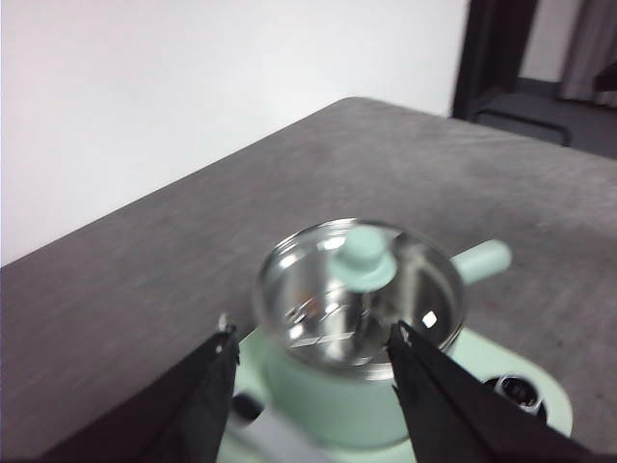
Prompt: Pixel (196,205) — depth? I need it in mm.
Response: Looks like 687 mm.

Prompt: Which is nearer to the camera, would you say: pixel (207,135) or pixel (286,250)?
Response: Pixel (286,250), I think.

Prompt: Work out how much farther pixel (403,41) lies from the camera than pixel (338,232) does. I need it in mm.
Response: It's 763 mm farther away.

